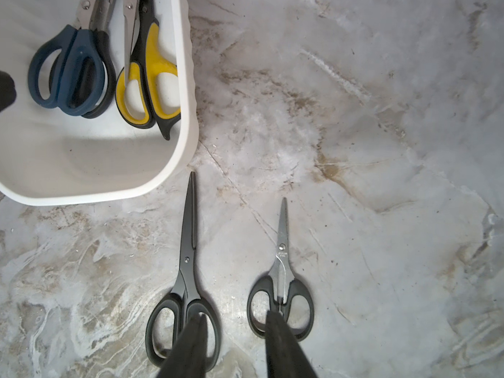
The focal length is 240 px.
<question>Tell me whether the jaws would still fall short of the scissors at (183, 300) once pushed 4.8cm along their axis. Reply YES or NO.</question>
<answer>YES.</answer>
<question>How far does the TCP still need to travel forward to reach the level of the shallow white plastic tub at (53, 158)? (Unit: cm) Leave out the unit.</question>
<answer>15.1</answer>
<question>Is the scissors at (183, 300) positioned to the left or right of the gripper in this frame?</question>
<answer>left</answer>
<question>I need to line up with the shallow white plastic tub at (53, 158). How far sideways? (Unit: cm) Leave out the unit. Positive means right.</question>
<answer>-17.4</answer>
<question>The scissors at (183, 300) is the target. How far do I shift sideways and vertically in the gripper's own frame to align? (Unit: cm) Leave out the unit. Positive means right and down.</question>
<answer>(-5.2, 10.3)</answer>
